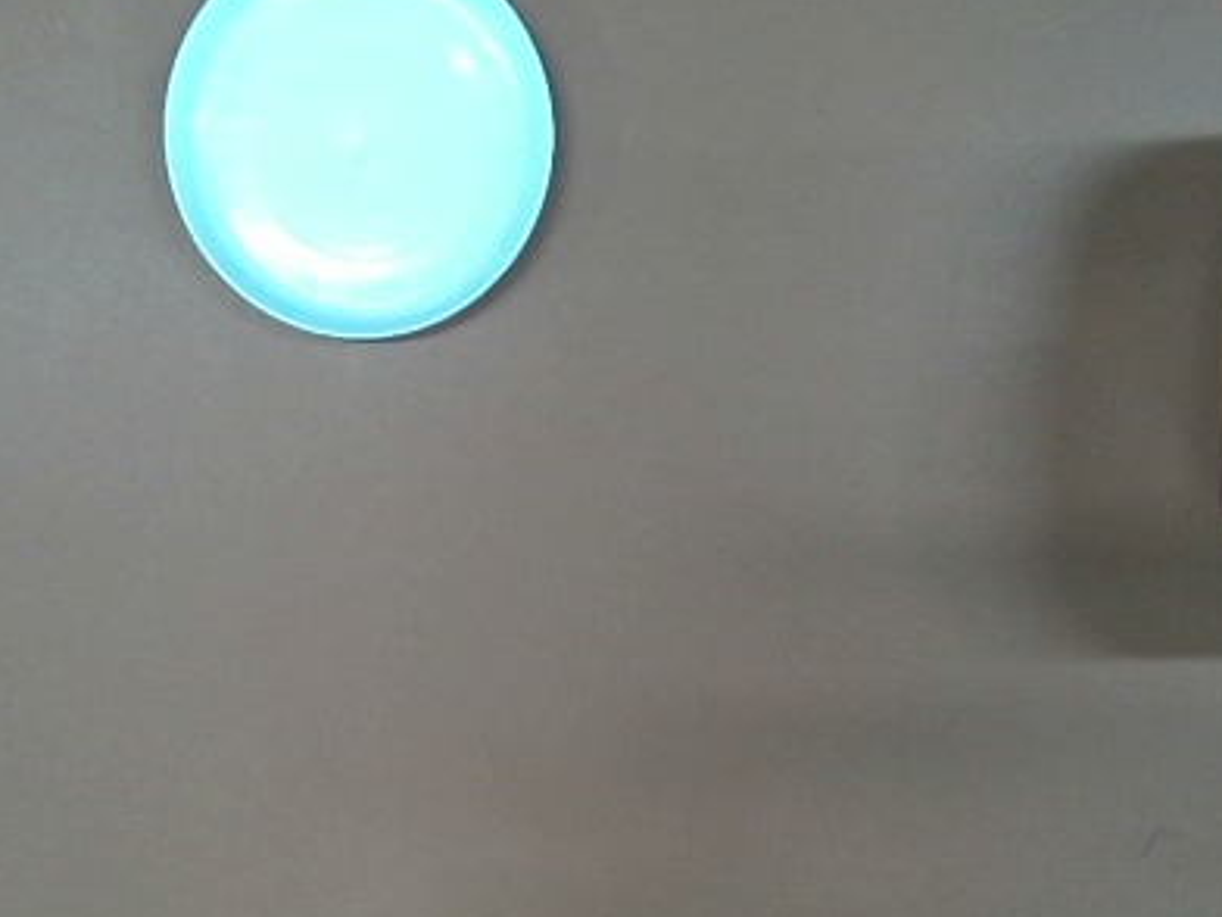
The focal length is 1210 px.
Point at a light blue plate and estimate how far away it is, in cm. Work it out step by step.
Position in the image: (363, 95)
Opposite edges: (166, 134), (553, 134)
Span in the image = 553 - 166 = 387 px
True span ≈ 18.5 cm
Depth = focal length · true span / span in the image = 1210 · 18.5 / 387 = 57.8 cm
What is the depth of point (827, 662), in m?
0.635
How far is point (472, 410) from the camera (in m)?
0.612
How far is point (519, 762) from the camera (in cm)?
64.8
